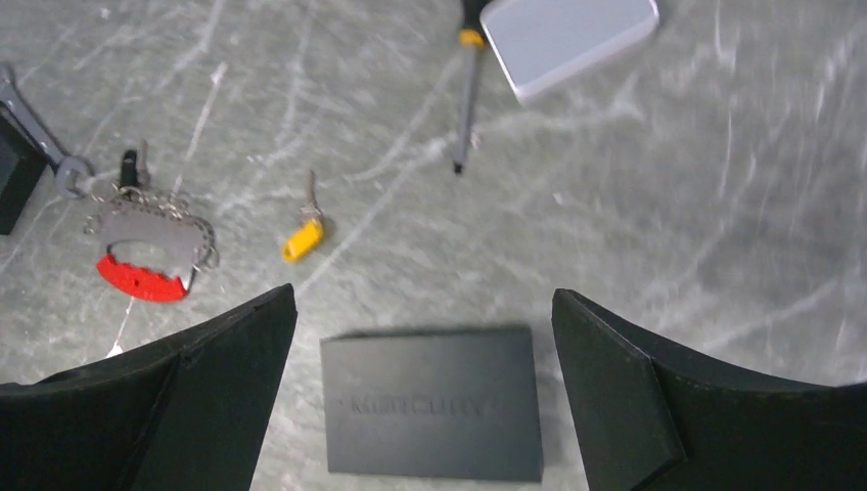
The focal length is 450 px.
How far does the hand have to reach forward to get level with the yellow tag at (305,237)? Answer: 15.8 centimetres
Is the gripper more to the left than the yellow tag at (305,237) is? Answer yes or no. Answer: No
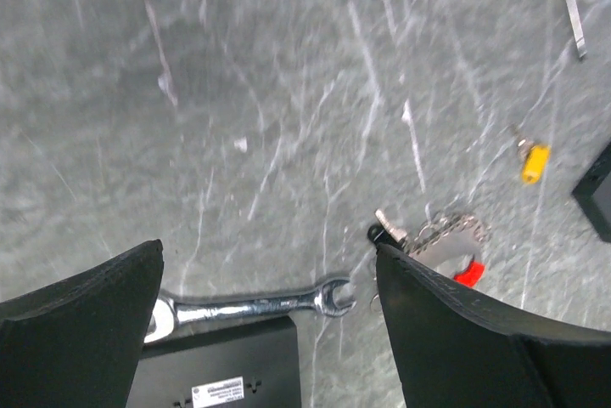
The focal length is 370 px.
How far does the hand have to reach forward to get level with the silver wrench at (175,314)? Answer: 5.1 centimetres
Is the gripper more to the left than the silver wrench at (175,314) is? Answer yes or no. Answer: No
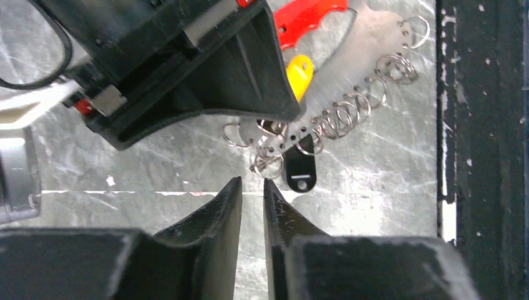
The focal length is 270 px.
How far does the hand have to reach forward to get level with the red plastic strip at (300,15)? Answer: 12.7 centimetres
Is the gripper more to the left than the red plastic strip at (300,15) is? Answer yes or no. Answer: Yes
